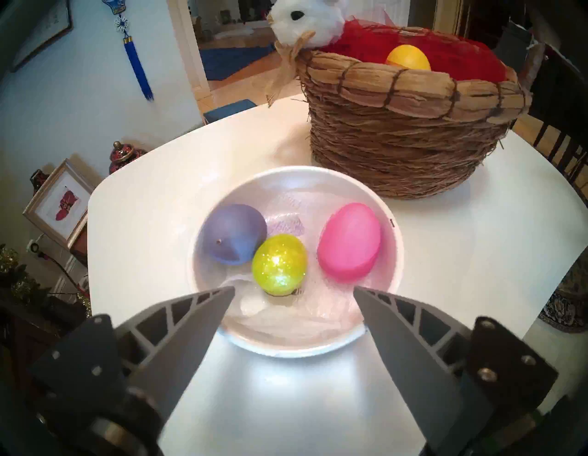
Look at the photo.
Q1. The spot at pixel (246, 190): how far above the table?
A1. around 48 millimeters

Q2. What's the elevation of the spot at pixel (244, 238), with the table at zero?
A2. around 56 millimeters

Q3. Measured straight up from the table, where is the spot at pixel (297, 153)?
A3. around 0 millimeters

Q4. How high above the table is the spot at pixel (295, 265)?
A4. around 49 millimeters

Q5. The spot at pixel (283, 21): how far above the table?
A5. around 146 millimeters

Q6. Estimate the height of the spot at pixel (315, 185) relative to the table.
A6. around 44 millimeters

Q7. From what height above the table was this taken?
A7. around 171 millimeters

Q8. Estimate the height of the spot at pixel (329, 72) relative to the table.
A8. around 115 millimeters

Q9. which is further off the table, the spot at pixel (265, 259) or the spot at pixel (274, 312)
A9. the spot at pixel (265, 259)

